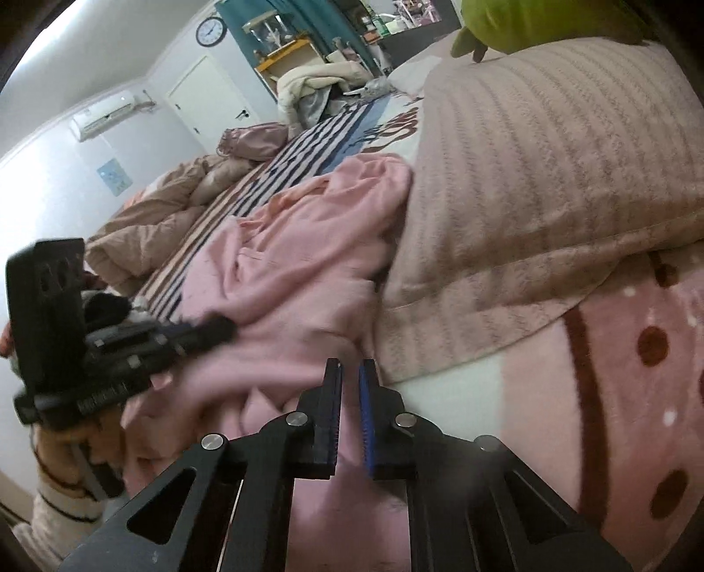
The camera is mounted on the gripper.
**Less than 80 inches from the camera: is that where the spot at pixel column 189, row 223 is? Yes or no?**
yes

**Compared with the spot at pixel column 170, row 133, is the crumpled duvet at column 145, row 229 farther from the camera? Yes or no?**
no

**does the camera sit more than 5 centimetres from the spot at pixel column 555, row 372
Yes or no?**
yes

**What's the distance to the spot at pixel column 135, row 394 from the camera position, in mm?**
106 millimetres

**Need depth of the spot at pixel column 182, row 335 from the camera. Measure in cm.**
14 centimetres

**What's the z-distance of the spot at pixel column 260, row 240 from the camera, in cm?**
31 centimetres

